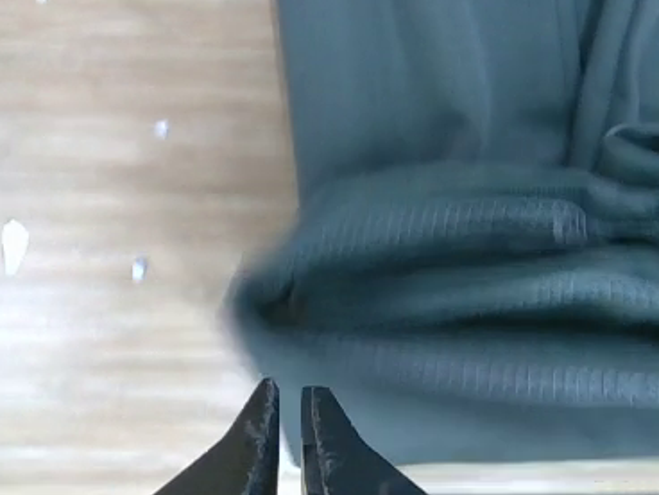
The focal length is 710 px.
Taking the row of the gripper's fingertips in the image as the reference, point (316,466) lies below it.
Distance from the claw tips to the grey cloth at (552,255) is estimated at 142 mm.
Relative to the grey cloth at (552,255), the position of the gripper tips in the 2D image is lower.
